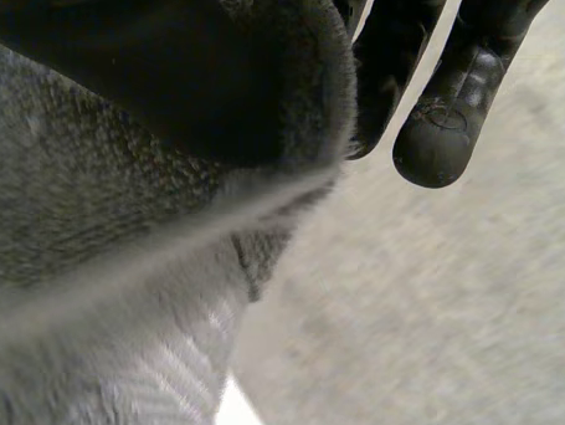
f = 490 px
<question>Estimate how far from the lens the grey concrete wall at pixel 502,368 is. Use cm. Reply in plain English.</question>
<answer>Roughly 65.2 cm from the viewpoint.</answer>
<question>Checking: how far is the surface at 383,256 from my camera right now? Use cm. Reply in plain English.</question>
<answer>Close to 67.8 cm.</answer>
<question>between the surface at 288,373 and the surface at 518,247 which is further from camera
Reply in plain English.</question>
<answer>I think the surface at 288,373.</answer>
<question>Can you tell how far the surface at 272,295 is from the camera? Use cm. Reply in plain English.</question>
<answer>That's 72.7 cm.</answer>
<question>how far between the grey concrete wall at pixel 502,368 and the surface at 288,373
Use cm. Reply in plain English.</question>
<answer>29.2 cm</answer>
